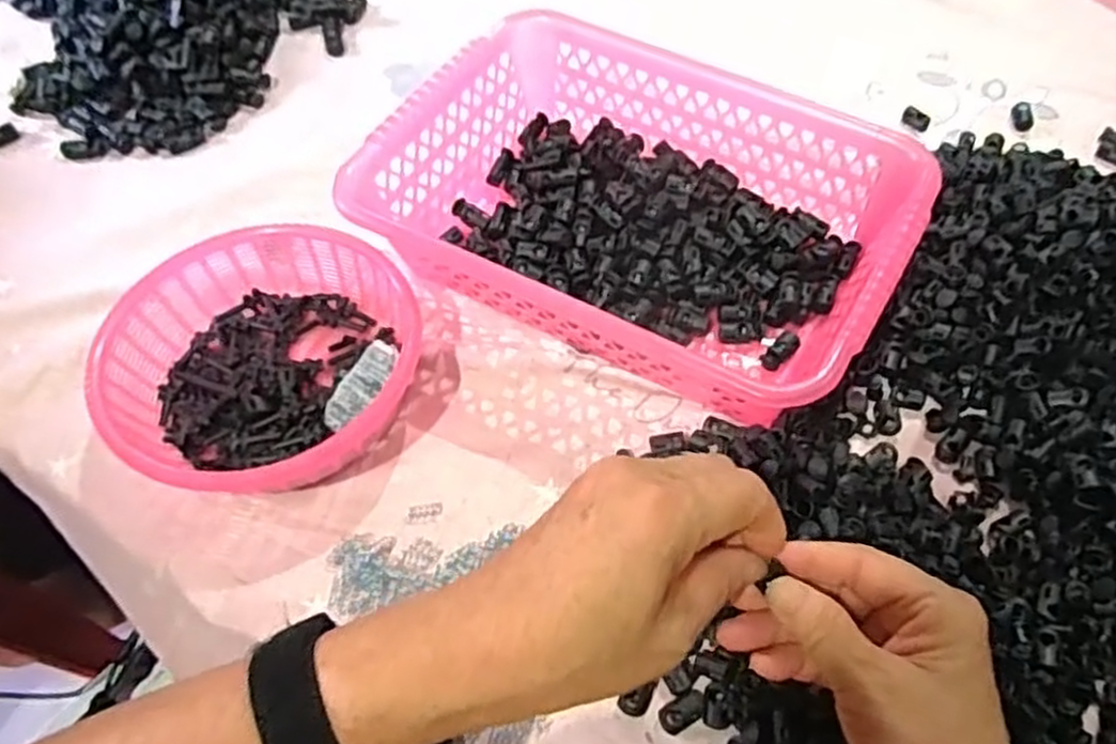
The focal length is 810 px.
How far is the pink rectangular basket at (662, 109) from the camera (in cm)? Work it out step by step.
Edges: (417, 89), (883, 311)
Real span ≈ 32.1 cm
Span in pixels = √((883 − 417)² + (311 − 89)²) = 516 px
Depth = focal length × real span ÷ span in pixels = 810 × 32.1 ÷ 516 = 50.4 cm
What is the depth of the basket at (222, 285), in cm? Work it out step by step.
Edges: (86, 360), (419, 358)
Real span ≈ 18.9 cm
Span in pixels = √((419 − 86)² + (360 − 358)²) = 333 px
Depth = focal length × real span ÷ span in pixels = 810 × 18.9 ÷ 333 = 46.0 cm
